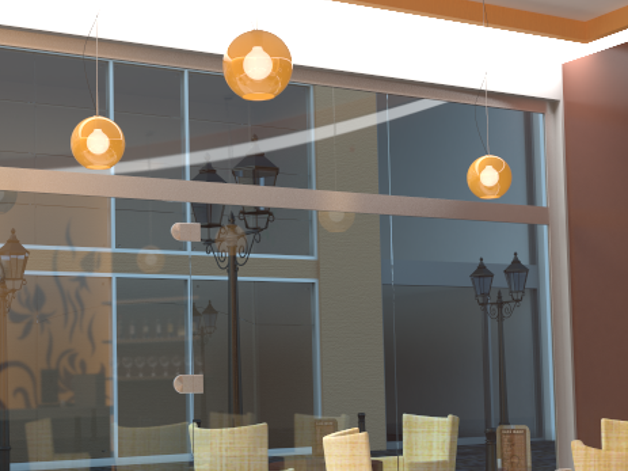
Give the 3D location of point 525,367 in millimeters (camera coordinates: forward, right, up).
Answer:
(9356, 1644, -1025)

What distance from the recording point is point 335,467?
21.5 ft

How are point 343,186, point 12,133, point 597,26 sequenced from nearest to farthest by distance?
point 12,133
point 343,186
point 597,26

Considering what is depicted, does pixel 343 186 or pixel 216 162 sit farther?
pixel 343 186

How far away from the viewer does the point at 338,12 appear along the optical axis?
8560 millimetres

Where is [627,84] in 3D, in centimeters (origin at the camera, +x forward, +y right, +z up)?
(920, 236, 113)

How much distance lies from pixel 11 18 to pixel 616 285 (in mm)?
4829

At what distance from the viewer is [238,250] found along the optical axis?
26.7 feet

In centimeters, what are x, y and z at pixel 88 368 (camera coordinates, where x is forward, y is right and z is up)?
(746, -141, -83)

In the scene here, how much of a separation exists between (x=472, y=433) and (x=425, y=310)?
1010 millimetres

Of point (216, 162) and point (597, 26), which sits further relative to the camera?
point (597, 26)

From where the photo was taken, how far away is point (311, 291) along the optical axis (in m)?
8.40

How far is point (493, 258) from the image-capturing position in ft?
30.5

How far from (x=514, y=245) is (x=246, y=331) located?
8.22ft

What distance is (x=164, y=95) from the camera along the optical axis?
26.1ft

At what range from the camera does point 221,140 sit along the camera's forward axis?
815cm

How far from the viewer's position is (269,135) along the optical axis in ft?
27.4

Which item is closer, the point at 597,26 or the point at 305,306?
the point at 305,306

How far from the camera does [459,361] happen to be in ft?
29.6

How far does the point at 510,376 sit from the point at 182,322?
2823 millimetres

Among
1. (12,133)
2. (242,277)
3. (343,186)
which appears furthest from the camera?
(343,186)

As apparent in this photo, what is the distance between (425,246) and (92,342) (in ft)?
8.95

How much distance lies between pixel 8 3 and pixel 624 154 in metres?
4.64
